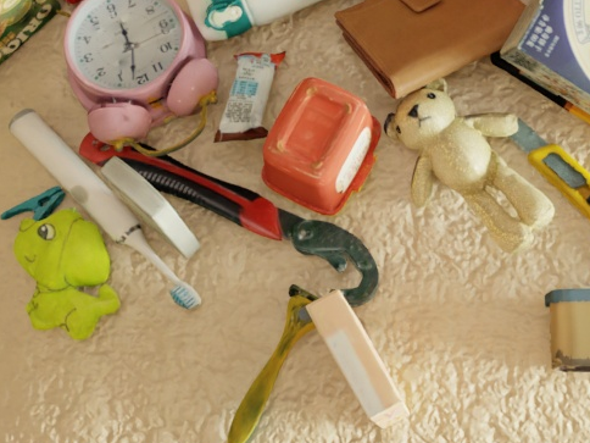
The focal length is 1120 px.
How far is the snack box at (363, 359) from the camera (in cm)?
78.0
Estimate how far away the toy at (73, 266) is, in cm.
88.6
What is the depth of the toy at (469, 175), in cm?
86.3
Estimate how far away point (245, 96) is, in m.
0.891
